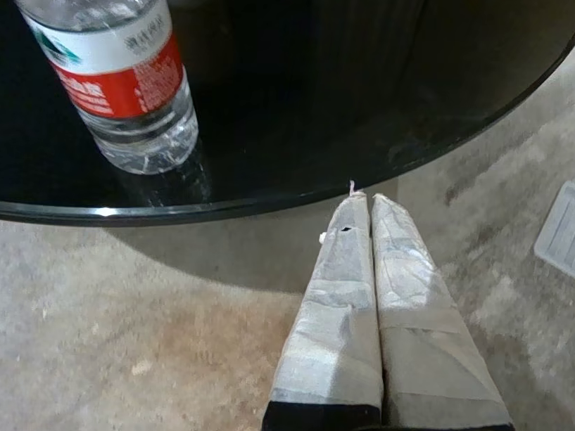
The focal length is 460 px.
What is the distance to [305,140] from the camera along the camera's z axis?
1.093 ft

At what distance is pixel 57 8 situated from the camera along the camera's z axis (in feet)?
0.673

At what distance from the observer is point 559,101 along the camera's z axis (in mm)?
942

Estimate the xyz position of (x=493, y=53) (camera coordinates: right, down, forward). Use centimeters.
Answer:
(17.7, -14.0, 38.2)

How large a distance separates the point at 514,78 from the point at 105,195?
1.080 ft

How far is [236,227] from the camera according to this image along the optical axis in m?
0.789

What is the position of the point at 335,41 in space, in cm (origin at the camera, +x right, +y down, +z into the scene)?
(4.1, -14.6, 38.6)

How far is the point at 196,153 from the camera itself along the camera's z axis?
325mm

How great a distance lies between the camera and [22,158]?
0.322 meters

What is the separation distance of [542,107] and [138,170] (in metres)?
0.918

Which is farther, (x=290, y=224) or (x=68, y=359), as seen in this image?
(x=290, y=224)

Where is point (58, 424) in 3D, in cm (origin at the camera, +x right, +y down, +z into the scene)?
(-31.6, 29.0, 64.1)

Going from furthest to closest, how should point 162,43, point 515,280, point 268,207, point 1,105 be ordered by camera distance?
point 515,280
point 1,105
point 268,207
point 162,43

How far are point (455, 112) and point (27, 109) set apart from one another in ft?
1.041

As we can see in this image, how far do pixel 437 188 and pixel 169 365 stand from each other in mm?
550

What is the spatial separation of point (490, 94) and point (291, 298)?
0.465 m

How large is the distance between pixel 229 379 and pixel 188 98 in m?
0.491

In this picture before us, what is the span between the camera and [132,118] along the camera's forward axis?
10.30 inches

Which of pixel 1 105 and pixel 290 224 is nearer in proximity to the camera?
pixel 1 105

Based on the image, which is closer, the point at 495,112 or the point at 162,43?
the point at 162,43

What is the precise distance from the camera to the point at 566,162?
86.5 cm

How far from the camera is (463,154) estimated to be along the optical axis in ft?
2.851

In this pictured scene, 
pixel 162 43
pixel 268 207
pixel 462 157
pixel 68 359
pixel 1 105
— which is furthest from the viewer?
pixel 462 157
